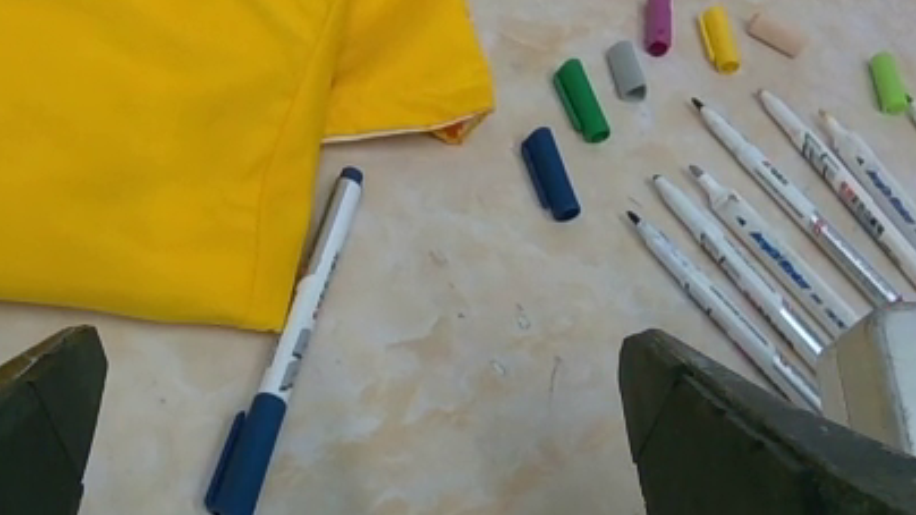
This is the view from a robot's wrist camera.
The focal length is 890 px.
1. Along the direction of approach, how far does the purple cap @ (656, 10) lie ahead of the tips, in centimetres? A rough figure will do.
30 cm.
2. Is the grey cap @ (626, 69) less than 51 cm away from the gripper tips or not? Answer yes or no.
Yes.
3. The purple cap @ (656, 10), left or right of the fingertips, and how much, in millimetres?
Right by 150 mm.
